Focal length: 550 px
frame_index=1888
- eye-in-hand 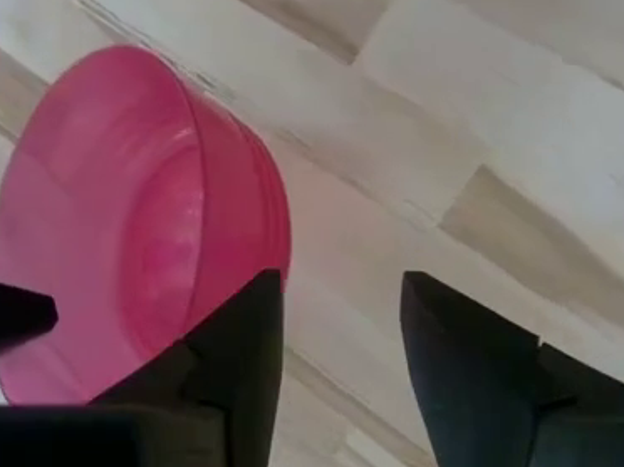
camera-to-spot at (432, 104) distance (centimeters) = 23.5
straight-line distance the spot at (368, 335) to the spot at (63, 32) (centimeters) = 23.1
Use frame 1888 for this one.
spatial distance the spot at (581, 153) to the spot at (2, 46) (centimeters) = 31.1
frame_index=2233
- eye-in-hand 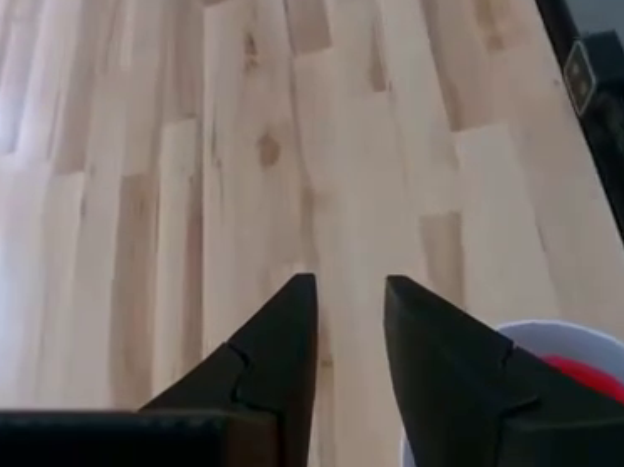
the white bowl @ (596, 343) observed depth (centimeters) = 31.6
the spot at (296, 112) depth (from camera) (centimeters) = 50.0
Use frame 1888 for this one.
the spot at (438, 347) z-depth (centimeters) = 8.7
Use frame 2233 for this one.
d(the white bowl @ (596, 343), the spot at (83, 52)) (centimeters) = 58.4
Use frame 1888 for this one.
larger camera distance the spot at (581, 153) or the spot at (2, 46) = spot at (2, 46)
